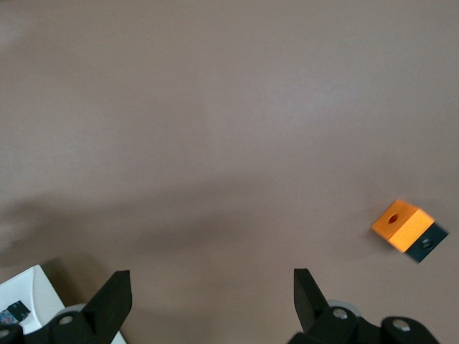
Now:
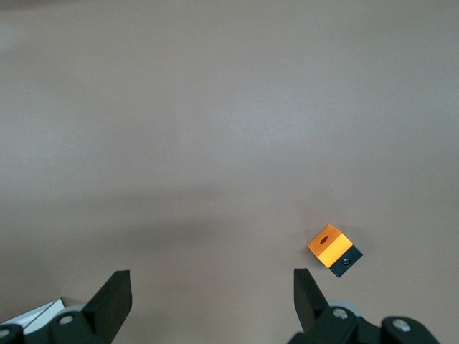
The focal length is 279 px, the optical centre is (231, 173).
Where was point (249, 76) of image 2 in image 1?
[282, 31]
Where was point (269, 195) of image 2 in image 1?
[319, 171]
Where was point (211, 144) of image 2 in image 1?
[246, 118]
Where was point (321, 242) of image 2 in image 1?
[390, 222]
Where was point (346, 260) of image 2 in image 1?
[426, 241]
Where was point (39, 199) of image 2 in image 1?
[69, 199]
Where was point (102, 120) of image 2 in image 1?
[122, 106]
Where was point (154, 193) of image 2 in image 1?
[187, 182]
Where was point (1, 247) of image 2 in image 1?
[39, 251]
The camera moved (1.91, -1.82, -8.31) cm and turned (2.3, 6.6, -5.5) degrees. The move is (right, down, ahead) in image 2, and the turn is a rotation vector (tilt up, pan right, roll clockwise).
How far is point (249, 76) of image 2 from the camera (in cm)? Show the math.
In image 1: (282, 31)
Lens distortion: small
Without the rotation = (282, 31) rotated by (-2.3, -6.6, 5.5) degrees = (261, 51)
Shift in y = 51 − 76 = -25 px
Pixels from centre = 51 − 173 = -122 px
Depth = (focal length × move down − pixels from centre × move ahead) / shift = (279 × (-1.82) − (-122) × (-8.31)) / (-25) = (-507.78 − 1013.82) / (-25) = -1521.6 / (-25) = 60.9 cm
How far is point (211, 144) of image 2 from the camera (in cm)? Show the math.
In image 1: (246, 118)
Lens distortion: small
Without the rotation = (246, 118) rotated by (-2.3, -6.6, 5.5) degrees = (219, 130)
Shift in y = 130 − 144 = -14 px
Pixels from centre = 130 − 173 = -43 px
Depth = (focal length × move down − pixels from centre × move ahead) / shift = (279 × (-1.82) − (-43) × (-8.31)) / (-14) = (-507.78 − 357.33) / (-14) = -865.11 / (-14) = 61.8 cm
